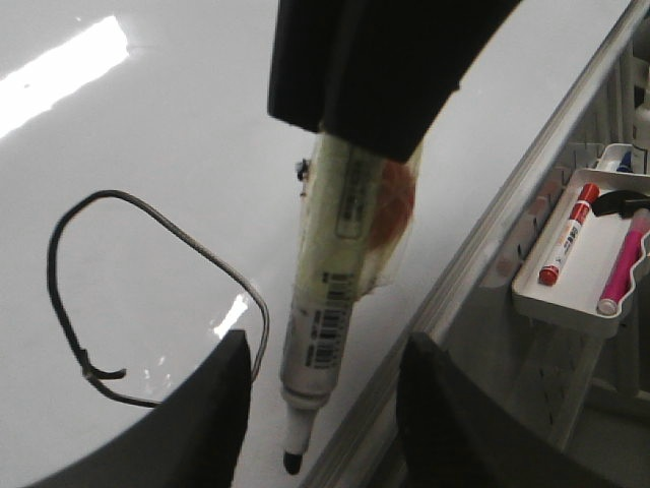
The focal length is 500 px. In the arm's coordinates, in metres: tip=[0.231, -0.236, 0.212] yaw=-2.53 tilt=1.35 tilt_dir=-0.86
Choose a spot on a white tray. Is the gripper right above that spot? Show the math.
White tray: pixel (565, 304)
Going straight down, the gripper lands at: (323, 366)
Gap right in the image ≈ 0.114 m
Gap up in the image ≈ 0.240 m
Image right, in the arm's axes = (cos(yaw), sin(yaw)) = (cos(-2.53), sin(-2.53)) = (-0.819, -0.574)
Image up, in the arm's axes = (-sin(yaw), cos(yaw)) = (0.574, -0.819)
Move = gap right × image right + gap up × image up = 0.114 × (-0.819, -0.574) + 0.240 × (0.574, -0.819) = (0.044, -0.262) m
Goal = tip + move = (0.231, -0.236) + (0.044, -0.262) = (0.275, -0.498) m
Length of the move = √(0.044² + (-0.262)²) = 0.266 m
Lined up (within 0.02 m)? 0.266 ≥ 0.02, so no
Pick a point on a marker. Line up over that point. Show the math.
Marker: pixel (556, 259)
Going straight down, the gripper lands at: (323, 366)
Gap right in the image ≈ 0.126 m
Gap up in the image ≈ 0.291 m
Image right, in the arm's axes = (cos(yaw), sin(yaw)) = (cos(-2.53), sin(-2.53)) = (-0.819, -0.574)
Image up, in the arm's axes = (-sin(yaw), cos(yaw)) = (0.574, -0.819)
Move = gap right × image right + gap up × image up = 0.126 × (-0.819, -0.574) + 0.291 × (0.574, -0.819) = (0.064, -0.311) m
Goal = tip + move = (0.231, -0.236) + (0.064, -0.311) = (0.295, -0.547) m
Length of the move = √(0.064² + (-0.311)²) = 0.318 m
Lined up before moving (within 0.02 m)? 0.318 ≥ 0.02, so no
